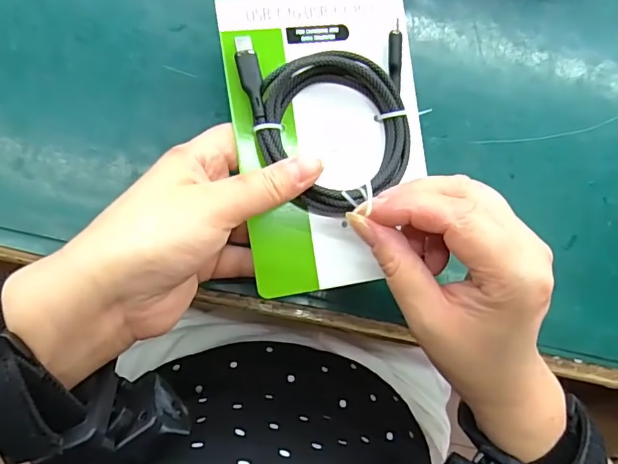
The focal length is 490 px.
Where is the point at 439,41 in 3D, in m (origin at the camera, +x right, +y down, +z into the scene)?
(0.086, -0.125, 0.323)

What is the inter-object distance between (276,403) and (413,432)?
14.3cm

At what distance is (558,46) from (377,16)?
0.154 meters

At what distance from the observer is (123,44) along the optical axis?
0.294 meters

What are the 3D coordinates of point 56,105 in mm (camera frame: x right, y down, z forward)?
(-147, -74, 287)

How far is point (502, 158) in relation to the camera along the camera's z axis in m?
0.325

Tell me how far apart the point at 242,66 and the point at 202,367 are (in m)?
0.241

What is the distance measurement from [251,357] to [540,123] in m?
0.270

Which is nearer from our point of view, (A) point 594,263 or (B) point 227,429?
(B) point 227,429

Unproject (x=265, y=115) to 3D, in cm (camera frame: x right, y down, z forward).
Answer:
(-2.1, -5.7, 24.0)

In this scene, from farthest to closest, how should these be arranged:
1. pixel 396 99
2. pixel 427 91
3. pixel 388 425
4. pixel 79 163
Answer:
pixel 388 425 > pixel 427 91 > pixel 79 163 > pixel 396 99

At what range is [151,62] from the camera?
0.976 feet

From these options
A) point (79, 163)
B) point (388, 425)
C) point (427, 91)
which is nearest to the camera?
point (79, 163)

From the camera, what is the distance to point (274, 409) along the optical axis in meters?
0.315

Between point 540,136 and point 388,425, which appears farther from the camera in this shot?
point 388,425

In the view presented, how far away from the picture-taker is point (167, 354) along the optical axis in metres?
0.400

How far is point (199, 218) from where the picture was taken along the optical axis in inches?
7.90

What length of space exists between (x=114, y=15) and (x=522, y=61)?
0.865ft

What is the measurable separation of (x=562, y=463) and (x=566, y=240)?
0.144 m

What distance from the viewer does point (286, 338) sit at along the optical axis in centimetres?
41.4

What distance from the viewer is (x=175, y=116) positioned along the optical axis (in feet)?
0.987

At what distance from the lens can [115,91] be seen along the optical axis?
0.963 ft

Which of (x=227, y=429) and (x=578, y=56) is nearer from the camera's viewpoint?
(x=227, y=429)
